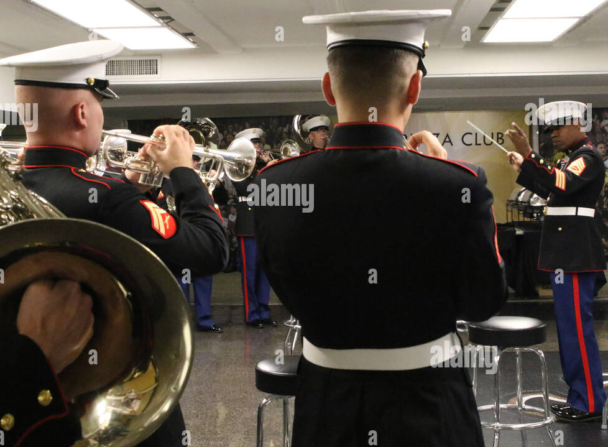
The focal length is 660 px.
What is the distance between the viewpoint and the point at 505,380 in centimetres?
477

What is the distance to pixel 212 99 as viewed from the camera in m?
9.67

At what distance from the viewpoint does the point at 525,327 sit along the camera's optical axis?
3.10m

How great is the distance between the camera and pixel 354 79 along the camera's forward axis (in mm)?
1406

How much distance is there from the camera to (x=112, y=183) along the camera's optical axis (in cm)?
156

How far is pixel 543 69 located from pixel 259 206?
800 centimetres

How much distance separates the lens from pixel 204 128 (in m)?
6.88

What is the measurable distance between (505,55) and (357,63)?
7738 mm

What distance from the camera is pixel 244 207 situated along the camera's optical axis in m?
6.79

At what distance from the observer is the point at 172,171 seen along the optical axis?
5.58ft

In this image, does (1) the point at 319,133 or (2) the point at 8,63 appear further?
(1) the point at 319,133

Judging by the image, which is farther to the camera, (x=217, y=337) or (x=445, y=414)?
(x=217, y=337)

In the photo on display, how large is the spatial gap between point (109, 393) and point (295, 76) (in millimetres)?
8030

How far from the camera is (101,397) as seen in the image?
2.90ft

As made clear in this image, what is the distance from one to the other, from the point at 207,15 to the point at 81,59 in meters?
5.38

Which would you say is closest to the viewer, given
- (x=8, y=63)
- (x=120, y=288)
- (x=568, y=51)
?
(x=120, y=288)

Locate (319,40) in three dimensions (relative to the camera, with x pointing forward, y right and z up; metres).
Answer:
(8.23, 0.19, 2.28)

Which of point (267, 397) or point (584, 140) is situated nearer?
point (267, 397)

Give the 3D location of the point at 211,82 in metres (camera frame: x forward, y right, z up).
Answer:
(8.79, -1.23, 1.87)

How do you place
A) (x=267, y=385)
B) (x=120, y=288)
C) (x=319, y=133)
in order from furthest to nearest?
(x=319, y=133) > (x=267, y=385) > (x=120, y=288)

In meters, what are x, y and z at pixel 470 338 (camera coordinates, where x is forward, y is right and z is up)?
(3.20, 0.80, -0.55)

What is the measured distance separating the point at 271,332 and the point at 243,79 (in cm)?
375

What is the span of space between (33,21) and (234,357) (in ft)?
13.3
